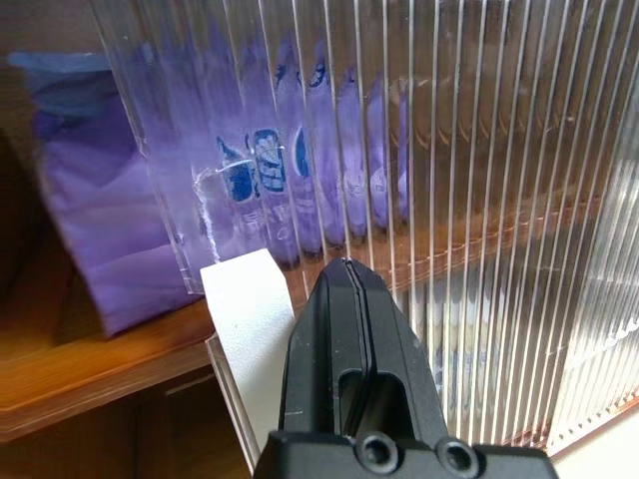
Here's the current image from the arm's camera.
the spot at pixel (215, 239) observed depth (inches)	4.8
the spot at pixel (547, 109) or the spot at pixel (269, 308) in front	spot at pixel (269, 308)
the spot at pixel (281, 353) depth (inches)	3.7
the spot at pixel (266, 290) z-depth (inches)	3.7
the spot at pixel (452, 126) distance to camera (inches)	5.9
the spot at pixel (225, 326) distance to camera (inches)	3.7
